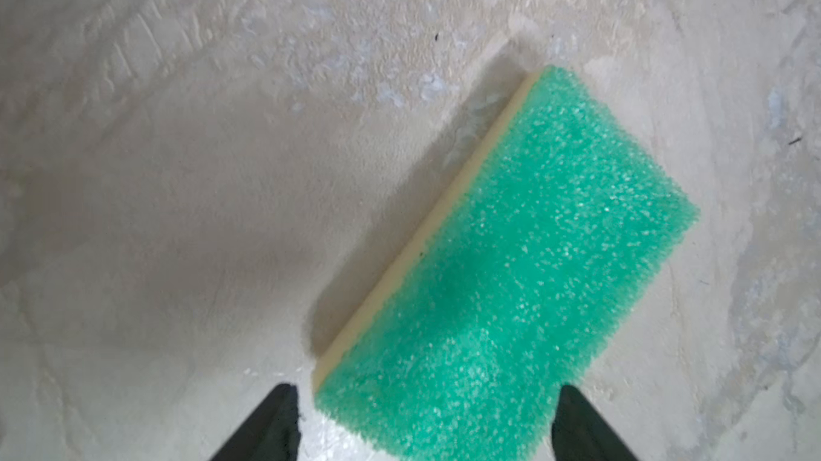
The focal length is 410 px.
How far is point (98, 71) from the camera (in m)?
0.11
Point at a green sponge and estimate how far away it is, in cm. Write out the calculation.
Location: (524, 269)
Edges: (394, 454), (619, 126)
Apparent size = sqrt((619 - 394)^2 + (454 - 126)^2) = 398 px
Actual size: about 11.6 cm
Distance = focal length * actual size / apparent size = 410 * 11.6 / 398 = 11.9 cm
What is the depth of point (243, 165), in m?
0.12
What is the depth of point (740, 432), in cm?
17.8
